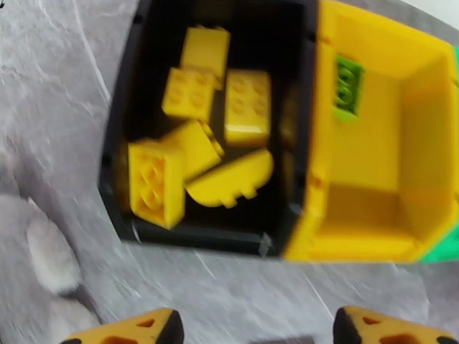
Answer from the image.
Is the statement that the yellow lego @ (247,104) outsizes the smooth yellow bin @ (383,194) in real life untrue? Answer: yes
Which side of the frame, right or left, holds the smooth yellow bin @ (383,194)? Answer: right
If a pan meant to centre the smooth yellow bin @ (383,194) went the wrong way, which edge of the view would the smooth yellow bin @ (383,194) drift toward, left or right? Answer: right
